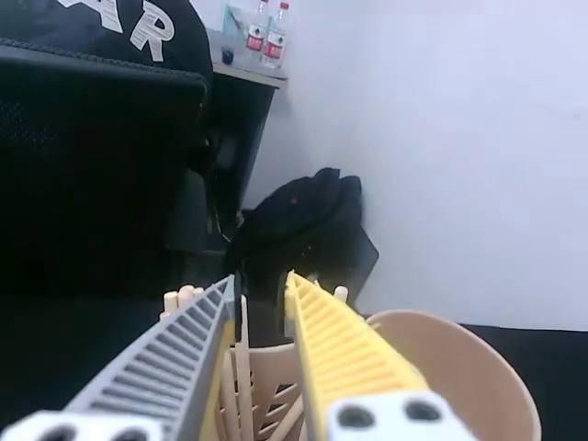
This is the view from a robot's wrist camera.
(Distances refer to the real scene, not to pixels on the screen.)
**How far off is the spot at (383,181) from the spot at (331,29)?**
548 millimeters.

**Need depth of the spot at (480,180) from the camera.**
775 millimeters.

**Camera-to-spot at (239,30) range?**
1391 millimeters.

